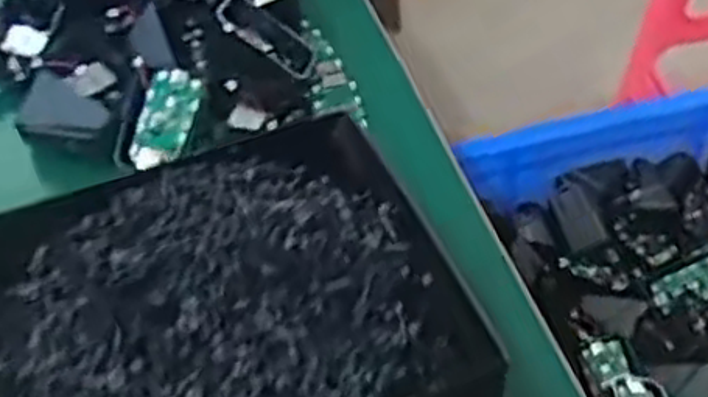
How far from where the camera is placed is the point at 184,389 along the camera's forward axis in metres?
0.440

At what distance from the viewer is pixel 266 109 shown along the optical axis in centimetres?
63.3

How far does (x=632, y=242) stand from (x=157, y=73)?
484 millimetres

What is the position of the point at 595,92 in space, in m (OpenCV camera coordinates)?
(0.403, -0.176, 1.704)

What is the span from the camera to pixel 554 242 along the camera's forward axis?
2.904 feet

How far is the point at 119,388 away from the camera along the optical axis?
17.07 inches

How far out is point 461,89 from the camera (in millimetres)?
1570

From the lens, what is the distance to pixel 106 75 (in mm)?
658

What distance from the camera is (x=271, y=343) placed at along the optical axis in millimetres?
451

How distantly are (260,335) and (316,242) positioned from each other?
1.94 inches

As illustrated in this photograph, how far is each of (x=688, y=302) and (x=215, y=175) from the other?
1.513ft

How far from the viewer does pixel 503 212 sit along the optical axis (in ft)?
2.976

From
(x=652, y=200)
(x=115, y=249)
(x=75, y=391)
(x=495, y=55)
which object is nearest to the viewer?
(x=75, y=391)

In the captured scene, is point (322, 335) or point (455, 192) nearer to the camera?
point (322, 335)

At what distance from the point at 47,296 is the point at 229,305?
3.34 inches

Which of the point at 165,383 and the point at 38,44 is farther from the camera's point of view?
the point at 38,44

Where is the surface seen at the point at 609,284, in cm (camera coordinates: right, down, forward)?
(22.0, 7.4, 86.9)

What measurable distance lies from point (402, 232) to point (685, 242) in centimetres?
45.9

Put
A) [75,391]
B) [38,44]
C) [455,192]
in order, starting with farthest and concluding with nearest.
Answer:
[455,192] → [38,44] → [75,391]

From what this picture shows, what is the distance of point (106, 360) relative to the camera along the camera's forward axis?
17.20 inches

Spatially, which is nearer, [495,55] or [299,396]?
[299,396]

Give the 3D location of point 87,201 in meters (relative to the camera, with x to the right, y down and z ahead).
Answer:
(-0.130, 0.002, 0.500)

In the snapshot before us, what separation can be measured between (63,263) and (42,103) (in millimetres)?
170
